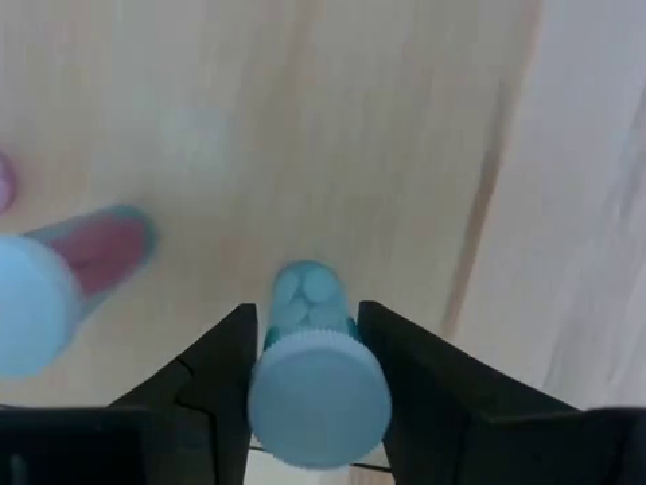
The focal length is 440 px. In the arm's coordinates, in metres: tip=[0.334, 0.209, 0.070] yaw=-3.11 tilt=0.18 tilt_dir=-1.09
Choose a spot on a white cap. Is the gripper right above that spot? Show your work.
White cap: at (318, 395)
Where the gripper would land: (306, 323)
Gap right in the image: about 0.002 m
Gap up in the image: about 0.000 m
Image right, in the arm's axes = (cos(yaw), sin(yaw)) = (cos(-3.11), sin(-3.11)) = (-1.000, -0.032)
Image up, in the arm's axes = (-sin(yaw), cos(yaw)) = (0.032, -1.000)
Move = gap right * image right + gap up * image up = 0.002 * (-1.000, -0.032) + 0.000 * (0.032, -1.000) = (-0.002, 0.000) m
Target = tip + move = (0.334, 0.209) + (-0.002, 0.000) = (0.332, 0.209) m
Distance to move = sqrt((-0.002)^2 + 0.000^2) = 0.002 m
Lined up (within 0.02 m)? 0.002 < 0.02, so yes
